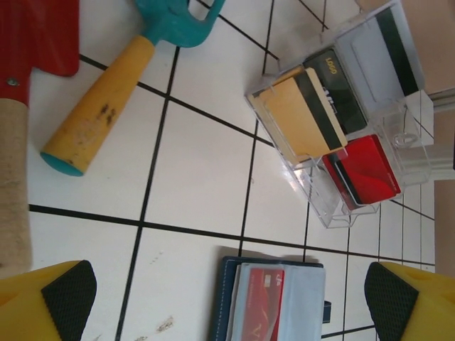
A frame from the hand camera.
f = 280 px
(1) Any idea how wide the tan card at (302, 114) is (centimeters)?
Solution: Something like 6.5 cm.
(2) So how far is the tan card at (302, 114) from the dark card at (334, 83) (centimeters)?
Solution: My estimate is 3.9 cm.
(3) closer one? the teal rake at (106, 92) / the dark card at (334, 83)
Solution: Pretty sure it's the teal rake.
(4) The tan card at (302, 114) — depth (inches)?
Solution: Close to 10.4 in.
